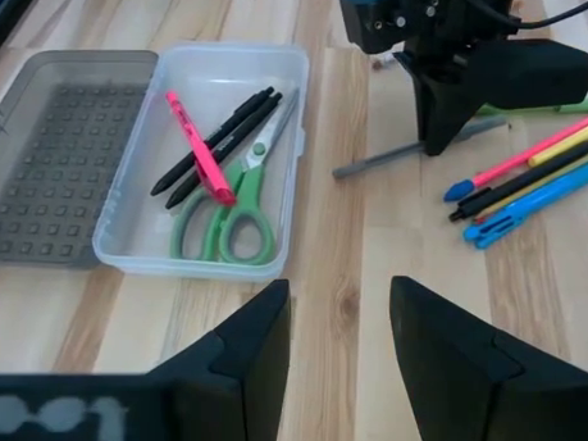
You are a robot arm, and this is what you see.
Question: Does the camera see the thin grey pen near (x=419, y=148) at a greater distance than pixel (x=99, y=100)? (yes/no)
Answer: no

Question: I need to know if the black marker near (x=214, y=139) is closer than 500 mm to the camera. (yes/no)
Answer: yes

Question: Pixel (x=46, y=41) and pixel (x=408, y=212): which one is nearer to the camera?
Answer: pixel (x=408, y=212)

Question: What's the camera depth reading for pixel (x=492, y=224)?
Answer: 293 mm

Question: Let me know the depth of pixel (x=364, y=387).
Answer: 256 mm

